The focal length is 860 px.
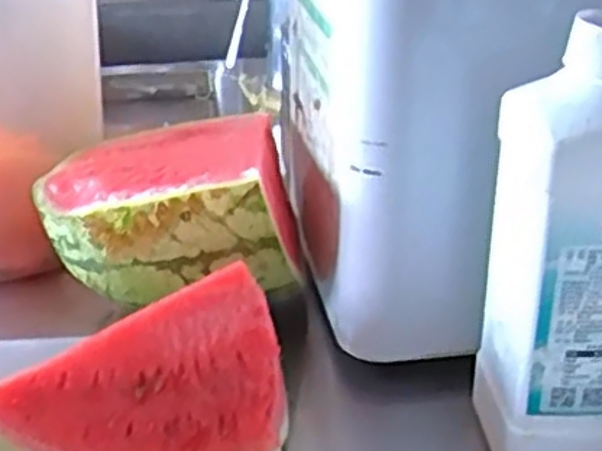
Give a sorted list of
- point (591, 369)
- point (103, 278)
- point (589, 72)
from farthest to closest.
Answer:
point (103, 278), point (591, 369), point (589, 72)

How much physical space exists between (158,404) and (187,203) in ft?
0.423

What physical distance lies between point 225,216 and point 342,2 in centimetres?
14.1

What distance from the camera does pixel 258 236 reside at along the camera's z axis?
1.692 feet

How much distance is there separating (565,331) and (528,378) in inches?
1.25

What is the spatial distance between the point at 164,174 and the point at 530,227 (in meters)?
0.238

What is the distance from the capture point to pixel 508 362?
0.441 metres

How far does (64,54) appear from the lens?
0.651 m

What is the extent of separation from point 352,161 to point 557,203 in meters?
0.141

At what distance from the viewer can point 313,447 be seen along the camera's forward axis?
60.6 centimetres

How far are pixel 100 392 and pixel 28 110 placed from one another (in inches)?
12.19

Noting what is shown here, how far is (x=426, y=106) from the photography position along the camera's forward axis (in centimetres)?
49.3

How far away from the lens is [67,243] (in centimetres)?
54.6

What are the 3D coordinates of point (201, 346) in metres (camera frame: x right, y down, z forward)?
(-0.050, 0.061, 0.431)

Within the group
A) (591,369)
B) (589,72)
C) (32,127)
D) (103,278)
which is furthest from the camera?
(32,127)

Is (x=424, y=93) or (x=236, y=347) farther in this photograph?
(x=424, y=93)

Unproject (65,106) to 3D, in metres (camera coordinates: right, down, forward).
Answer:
(-0.186, -0.095, 0.674)

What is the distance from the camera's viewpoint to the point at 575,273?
15.70 inches

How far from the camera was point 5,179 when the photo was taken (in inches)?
25.79

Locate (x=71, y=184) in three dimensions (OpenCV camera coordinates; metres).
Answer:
(-0.156, -0.028, 0.577)

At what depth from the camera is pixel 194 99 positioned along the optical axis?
4.012 feet

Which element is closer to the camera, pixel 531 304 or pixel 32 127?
pixel 531 304

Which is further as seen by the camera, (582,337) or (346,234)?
(346,234)
